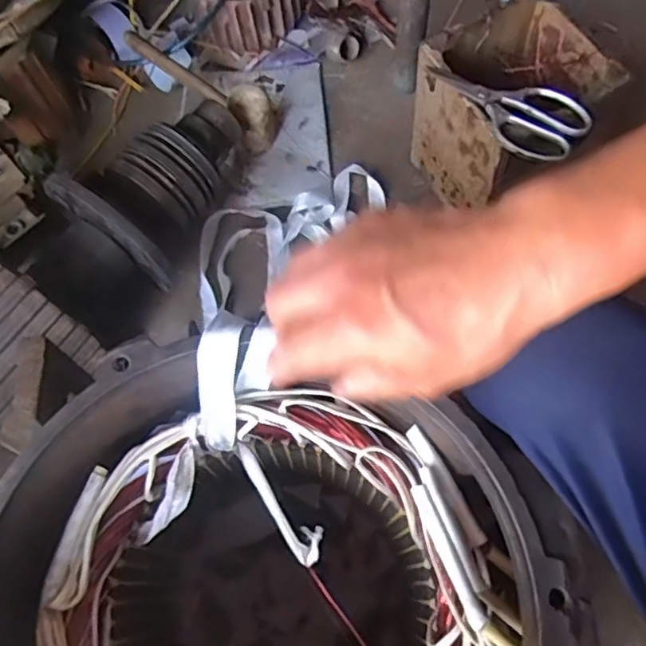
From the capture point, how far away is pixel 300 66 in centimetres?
109.8

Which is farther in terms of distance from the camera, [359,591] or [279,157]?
[279,157]

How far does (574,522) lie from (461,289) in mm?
203

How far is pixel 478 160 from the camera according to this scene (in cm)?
79.1

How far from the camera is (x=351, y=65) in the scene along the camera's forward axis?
109.3cm

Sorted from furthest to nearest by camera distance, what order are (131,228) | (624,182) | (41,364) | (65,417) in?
(131,228) → (41,364) → (65,417) → (624,182)

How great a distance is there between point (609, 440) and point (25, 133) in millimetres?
1030

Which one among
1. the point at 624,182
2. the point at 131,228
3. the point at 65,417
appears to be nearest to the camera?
the point at 624,182

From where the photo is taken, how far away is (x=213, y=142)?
2.915 feet

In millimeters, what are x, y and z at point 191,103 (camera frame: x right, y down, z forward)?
(-212, -354, 1010)

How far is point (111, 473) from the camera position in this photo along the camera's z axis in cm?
45.8

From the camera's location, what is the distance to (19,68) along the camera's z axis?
0.933 metres

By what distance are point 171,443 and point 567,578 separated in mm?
285

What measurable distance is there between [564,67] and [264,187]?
18.33 inches

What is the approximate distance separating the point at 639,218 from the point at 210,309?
2.391ft

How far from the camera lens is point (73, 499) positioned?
0.446 metres

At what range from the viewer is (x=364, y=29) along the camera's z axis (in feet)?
3.762

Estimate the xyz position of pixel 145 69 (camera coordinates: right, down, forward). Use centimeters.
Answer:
(-30.9, -44.1, 109.2)

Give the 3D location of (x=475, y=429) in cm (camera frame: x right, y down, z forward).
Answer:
(9.8, 6.8, 40.0)

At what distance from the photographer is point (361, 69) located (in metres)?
1.094

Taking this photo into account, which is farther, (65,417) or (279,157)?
(279,157)

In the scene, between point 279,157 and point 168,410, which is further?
point 279,157

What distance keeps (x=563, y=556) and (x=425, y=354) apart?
19.5cm
